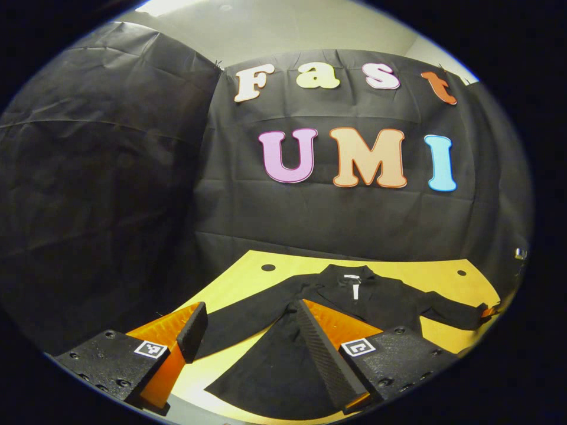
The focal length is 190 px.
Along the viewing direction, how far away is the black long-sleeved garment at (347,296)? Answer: 18.4 in
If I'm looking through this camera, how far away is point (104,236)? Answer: 14.6 in
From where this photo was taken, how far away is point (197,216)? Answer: 38.2 in
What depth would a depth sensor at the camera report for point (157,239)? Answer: 25.2 in
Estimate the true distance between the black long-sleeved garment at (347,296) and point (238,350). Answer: 13.3 in
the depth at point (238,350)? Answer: 10.2 in
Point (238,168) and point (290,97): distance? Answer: 20.8 in
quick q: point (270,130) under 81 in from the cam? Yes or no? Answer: yes
